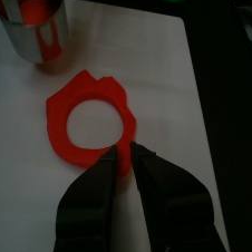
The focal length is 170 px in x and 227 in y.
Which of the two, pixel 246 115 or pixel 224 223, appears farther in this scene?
pixel 246 115

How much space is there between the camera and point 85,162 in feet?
0.489

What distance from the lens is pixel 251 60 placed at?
26.6 centimetres

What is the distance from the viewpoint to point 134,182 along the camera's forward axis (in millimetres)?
160

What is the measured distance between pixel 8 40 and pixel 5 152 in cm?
11.3

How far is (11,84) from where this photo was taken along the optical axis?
0.181 m

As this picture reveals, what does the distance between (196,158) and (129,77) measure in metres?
0.102

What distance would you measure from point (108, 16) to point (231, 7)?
0.234 m

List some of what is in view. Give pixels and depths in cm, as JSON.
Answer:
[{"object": "white cutting board", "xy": [174, 96], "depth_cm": 21.2}]

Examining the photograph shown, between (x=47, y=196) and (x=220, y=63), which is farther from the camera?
(x=220, y=63)

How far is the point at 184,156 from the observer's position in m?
0.181

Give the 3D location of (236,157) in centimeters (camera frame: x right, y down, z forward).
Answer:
(12.1, 2.6, 19.2)

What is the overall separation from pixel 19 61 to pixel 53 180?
0.116 m

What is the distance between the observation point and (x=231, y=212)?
16.6cm

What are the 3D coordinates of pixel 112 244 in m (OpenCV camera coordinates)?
(-0.011, 0.070, 0.136)

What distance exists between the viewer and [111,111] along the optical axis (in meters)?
0.183

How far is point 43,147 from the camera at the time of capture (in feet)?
0.523
